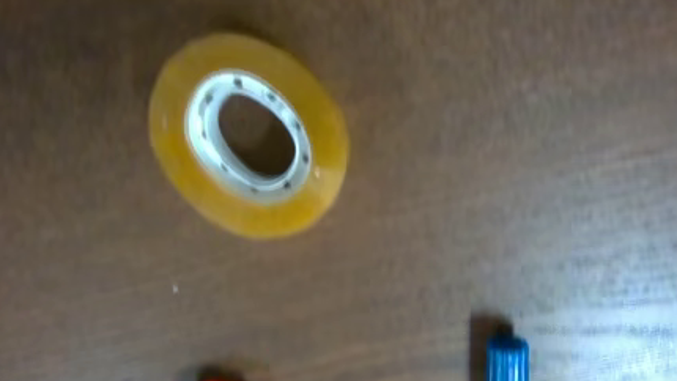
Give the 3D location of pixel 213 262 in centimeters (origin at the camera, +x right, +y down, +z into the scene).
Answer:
(-4.2, 2.5, 17.6)

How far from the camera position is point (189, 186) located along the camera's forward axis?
0.492ft

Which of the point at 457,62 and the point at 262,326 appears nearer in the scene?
the point at 457,62

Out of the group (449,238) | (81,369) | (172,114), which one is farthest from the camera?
(81,369)

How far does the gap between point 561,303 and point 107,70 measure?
166mm

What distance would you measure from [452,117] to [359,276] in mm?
61

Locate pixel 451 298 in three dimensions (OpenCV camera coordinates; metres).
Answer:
(0.039, 0.037, 0.173)

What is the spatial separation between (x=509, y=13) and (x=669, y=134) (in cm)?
6.4

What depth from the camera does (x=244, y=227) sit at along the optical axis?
152 millimetres

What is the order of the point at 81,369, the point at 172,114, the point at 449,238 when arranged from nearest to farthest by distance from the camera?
the point at 172,114 < the point at 449,238 < the point at 81,369

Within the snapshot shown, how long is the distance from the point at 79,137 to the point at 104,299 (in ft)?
0.187

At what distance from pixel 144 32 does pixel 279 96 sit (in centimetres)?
5.0

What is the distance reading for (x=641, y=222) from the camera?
0.531 feet

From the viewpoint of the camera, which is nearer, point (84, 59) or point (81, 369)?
point (84, 59)

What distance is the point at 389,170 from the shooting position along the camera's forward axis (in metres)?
0.164

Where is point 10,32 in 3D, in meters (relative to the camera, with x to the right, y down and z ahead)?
(-0.099, -0.048, 0.162)

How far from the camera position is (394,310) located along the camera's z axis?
0.175m

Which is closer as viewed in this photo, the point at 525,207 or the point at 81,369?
the point at 525,207

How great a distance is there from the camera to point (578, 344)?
6.83 inches

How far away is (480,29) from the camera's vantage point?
152 millimetres

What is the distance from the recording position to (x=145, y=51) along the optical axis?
16.1cm

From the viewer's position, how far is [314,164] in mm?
146

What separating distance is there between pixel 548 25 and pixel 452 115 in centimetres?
3.8
